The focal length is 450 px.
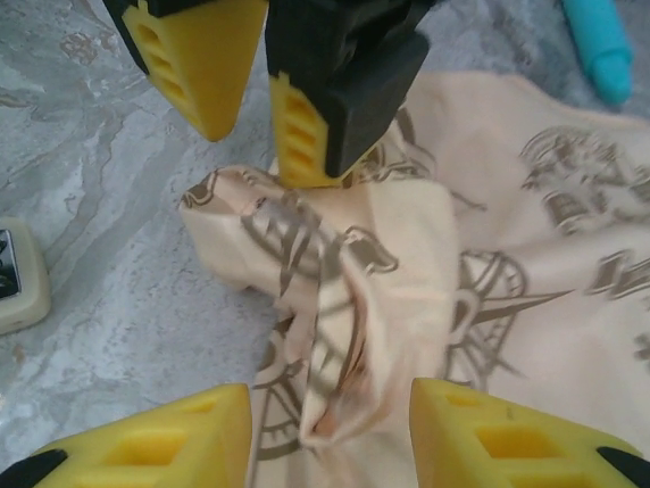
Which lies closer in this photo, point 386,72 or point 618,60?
point 386,72

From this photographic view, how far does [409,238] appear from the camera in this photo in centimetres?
14.6

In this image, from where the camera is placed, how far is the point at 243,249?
0.15 metres

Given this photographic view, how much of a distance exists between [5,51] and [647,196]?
0.37 meters

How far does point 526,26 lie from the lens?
0.36 meters

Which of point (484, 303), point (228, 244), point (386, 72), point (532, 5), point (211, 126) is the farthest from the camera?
point (532, 5)

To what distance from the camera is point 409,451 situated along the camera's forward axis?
159mm

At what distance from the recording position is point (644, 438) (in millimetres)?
187

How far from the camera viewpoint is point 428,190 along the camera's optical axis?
15.4cm

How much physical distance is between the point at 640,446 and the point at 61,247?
9.70 inches

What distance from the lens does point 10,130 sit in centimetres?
18.8

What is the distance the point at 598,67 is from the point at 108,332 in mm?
364

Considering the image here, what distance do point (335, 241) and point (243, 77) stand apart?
84 millimetres

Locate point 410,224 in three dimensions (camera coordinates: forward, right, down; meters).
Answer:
(0.147, 0.028, -0.006)

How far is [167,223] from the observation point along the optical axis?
0.18 meters

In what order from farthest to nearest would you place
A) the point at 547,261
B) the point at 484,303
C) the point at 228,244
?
the point at 547,261 > the point at 484,303 > the point at 228,244

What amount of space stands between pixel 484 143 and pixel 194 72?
0.602 ft

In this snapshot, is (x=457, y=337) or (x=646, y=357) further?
(x=646, y=357)

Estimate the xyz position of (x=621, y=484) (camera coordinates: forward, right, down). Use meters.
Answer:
(0.055, 0.037, 0.030)

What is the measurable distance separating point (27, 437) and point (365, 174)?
0.439 ft

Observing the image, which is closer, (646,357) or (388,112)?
(388,112)

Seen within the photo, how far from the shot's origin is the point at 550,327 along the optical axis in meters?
0.21

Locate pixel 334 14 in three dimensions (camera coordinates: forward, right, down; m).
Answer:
(0.089, 0.002, -0.047)
